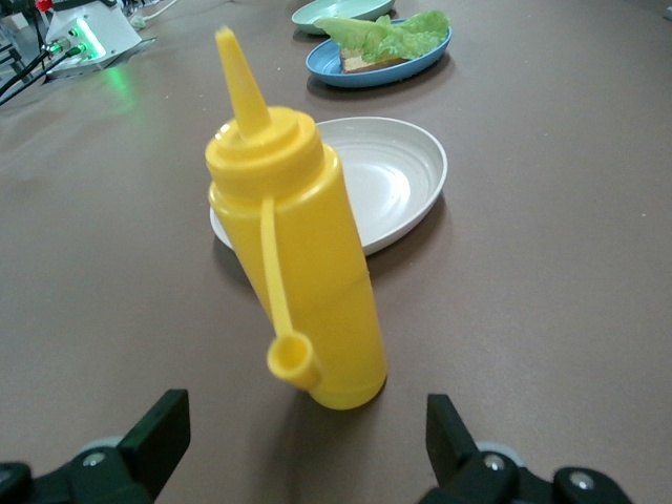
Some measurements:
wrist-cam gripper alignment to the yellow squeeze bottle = 0.3 in left and 3.2 in up
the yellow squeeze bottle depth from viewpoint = 5.1 in
